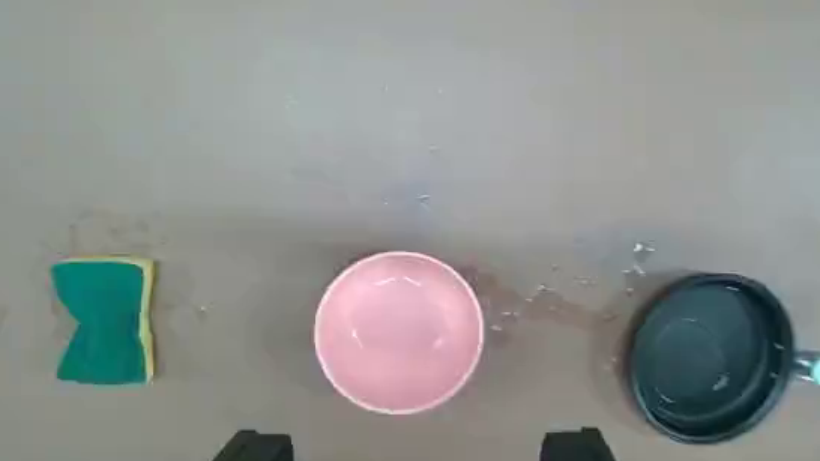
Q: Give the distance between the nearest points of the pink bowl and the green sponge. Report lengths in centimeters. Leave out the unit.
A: 14
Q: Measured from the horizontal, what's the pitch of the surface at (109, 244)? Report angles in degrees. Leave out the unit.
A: 0
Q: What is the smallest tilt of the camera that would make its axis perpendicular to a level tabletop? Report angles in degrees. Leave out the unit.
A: 7
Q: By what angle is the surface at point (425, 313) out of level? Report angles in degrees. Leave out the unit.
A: 7
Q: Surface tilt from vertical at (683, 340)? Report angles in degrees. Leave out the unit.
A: 89
